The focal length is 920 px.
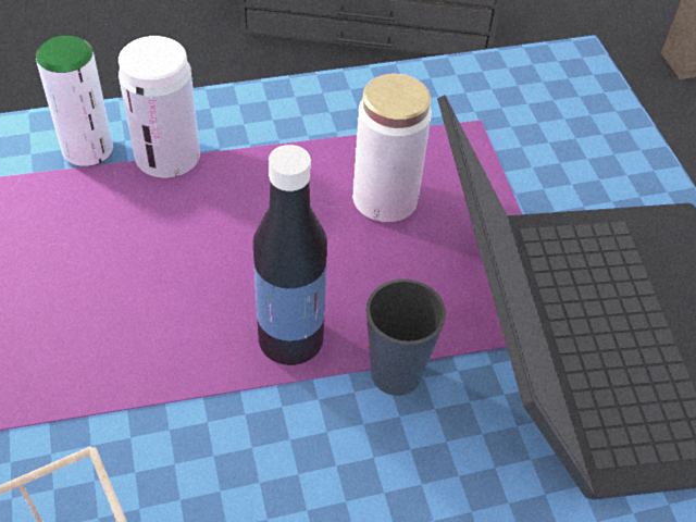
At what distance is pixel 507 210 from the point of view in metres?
0.960

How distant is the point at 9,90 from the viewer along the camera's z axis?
2.324 metres

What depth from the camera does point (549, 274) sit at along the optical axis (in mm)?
893

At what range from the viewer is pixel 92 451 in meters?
0.622

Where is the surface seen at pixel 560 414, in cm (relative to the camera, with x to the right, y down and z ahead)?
(16.8, 12.1, 72.8)

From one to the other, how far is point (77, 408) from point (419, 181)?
38.4 cm

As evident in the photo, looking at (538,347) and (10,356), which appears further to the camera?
(10,356)

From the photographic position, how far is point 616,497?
2.519 ft

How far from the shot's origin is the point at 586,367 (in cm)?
82.9

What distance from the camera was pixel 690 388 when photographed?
0.819 m

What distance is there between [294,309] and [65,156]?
0.353 m

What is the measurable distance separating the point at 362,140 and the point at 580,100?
33.8 centimetres

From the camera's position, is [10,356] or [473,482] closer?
[473,482]

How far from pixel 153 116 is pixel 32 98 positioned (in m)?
1.562

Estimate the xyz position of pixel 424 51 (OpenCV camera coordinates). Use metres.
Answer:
(0.205, -0.559, 2.467)

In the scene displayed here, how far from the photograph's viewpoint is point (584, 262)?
0.904 m

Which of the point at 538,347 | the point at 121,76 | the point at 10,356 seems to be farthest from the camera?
the point at 121,76
